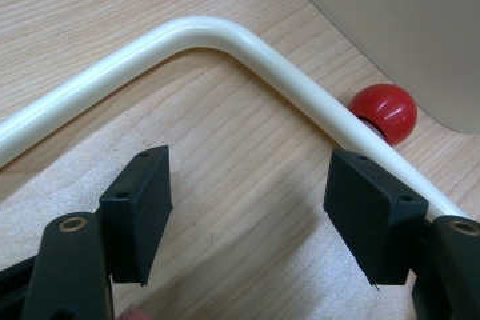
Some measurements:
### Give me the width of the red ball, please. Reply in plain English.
In reality, the red ball is 0.9 inches wide.

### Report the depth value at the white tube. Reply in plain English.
The z-distance from the camera to the white tube is 4.5 inches.

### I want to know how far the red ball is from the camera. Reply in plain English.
Looking through the camera, the red ball is about 4.2 inches away.

